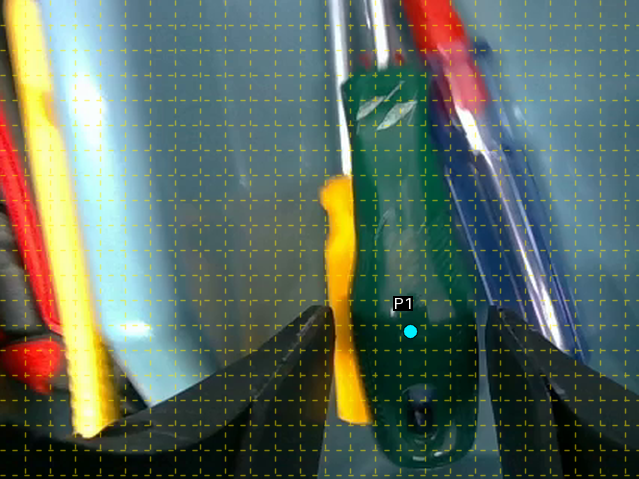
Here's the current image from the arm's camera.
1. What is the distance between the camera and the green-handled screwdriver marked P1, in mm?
133
